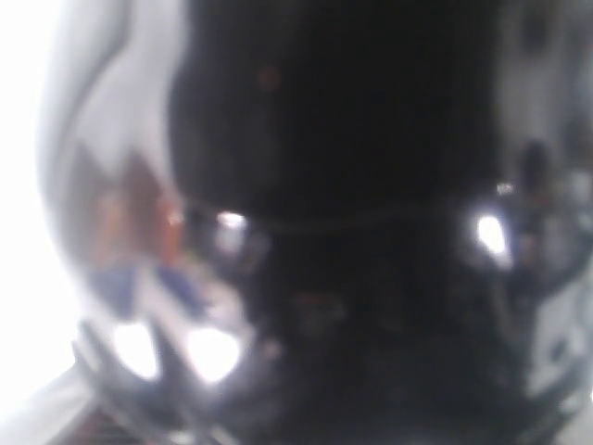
Q: How far is the point at (x=19, y=189) from me, looking through this camera?
A: 39.0 centimeters
B: 55.6 centimeters
C: 79.2 centimeters
D: 27.4 centimeters
A: D
Q: If I drew a straight line from the point at (x=22, y=241) to the point at (x=19, y=189), how long would it be?
A: 2.1 centimeters
B: 4.6 centimeters
A: B
Q: How far away does the point at (x=22, y=241) sit from the point where this was shot?
A: 24.3 centimeters
B: 11.3 centimeters
C: 5.2 centimeters
A: A
Q: Give me the depth of the point at (x=28, y=249).
A: 47.2 centimeters
B: 24.0 centimeters
A: B
